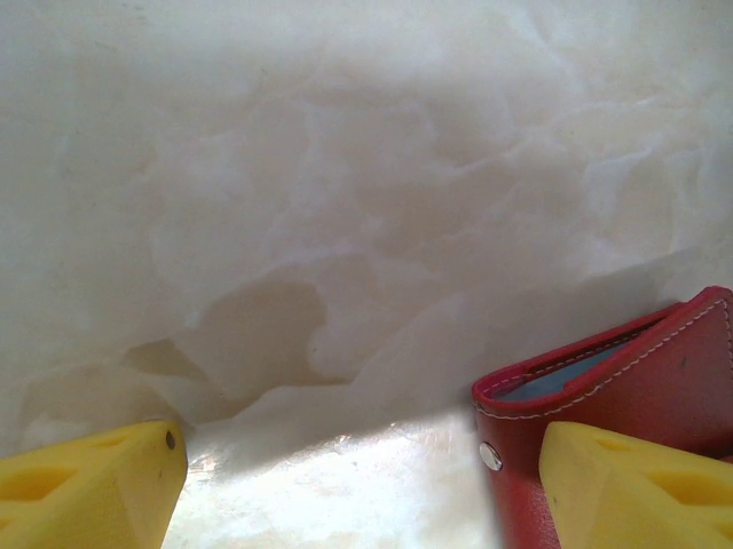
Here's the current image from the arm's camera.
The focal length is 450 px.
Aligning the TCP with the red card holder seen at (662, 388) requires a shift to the right.
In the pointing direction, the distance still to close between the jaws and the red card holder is 0.012 m.
